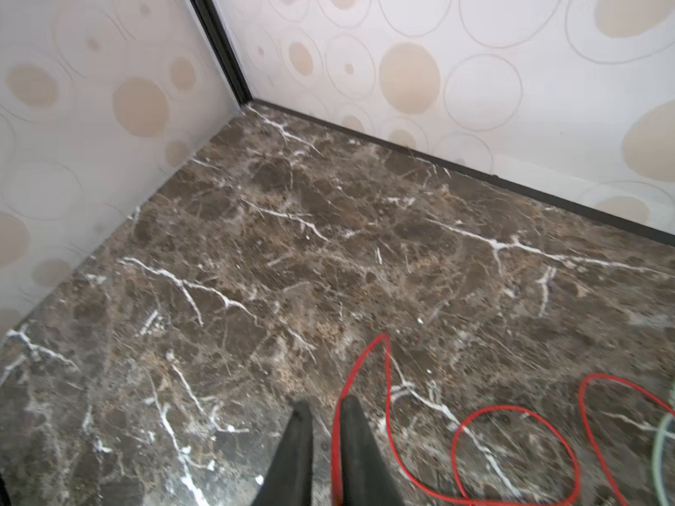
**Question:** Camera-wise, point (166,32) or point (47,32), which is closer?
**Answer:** Point (47,32).

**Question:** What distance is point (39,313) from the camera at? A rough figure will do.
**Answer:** About 0.47 m.

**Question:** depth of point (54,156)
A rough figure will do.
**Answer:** About 0.48 m.

